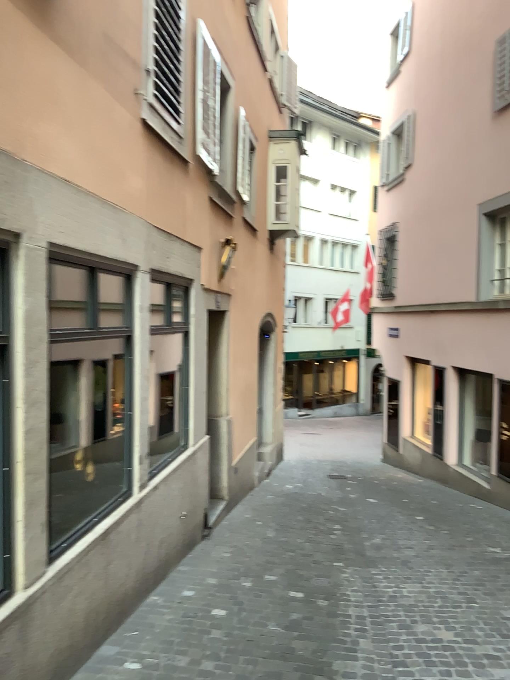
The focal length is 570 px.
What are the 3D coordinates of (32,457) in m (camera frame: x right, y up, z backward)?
(-1.07, -0.57, -2.73)

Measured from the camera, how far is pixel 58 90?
291 cm

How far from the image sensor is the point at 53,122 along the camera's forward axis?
2863 mm

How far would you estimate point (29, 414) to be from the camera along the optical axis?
2.69 metres

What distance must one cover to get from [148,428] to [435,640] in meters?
2.50

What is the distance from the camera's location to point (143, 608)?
4.05 meters

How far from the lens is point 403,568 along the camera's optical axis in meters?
4.99

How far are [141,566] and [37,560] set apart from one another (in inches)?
58.9

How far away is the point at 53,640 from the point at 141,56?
3716 millimetres

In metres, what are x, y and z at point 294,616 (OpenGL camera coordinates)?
(0.28, -1.98, -4.05)

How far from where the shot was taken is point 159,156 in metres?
4.46

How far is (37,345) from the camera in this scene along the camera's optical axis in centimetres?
271

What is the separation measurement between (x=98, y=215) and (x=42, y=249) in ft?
2.39

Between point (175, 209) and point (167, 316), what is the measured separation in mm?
895

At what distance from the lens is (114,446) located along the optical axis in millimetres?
3869

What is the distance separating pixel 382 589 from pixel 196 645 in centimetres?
169

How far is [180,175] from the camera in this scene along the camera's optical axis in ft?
16.1

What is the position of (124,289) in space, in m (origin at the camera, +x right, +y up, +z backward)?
(-0.92, 0.34, -4.00)
